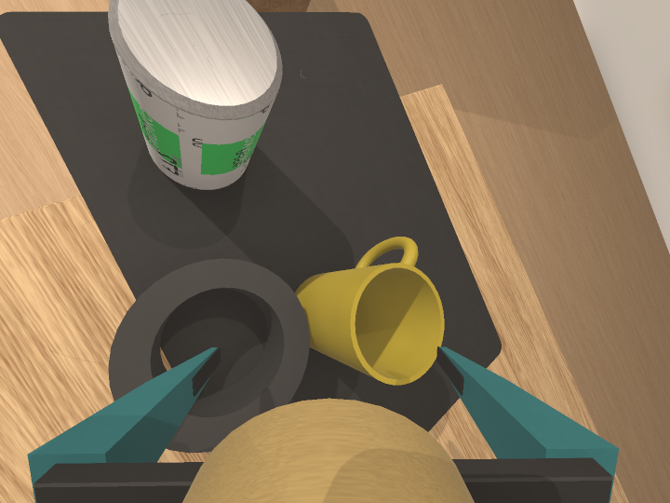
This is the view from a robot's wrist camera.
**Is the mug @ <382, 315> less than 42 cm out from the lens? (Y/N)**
Y

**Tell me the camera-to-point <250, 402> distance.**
17.3 cm

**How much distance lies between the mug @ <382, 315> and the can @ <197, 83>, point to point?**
19.5 cm

